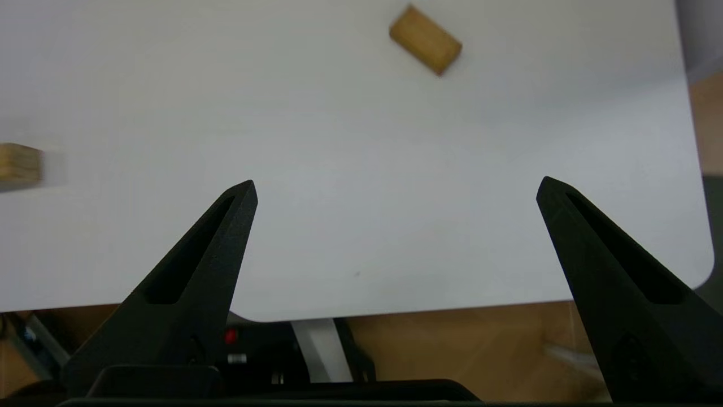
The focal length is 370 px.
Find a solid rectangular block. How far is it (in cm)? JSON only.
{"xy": [425, 39], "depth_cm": 30.8}
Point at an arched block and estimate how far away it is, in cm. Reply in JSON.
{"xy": [20, 164], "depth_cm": 29.5}
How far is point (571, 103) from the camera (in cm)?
31.3
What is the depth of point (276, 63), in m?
0.322
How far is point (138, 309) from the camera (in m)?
0.075
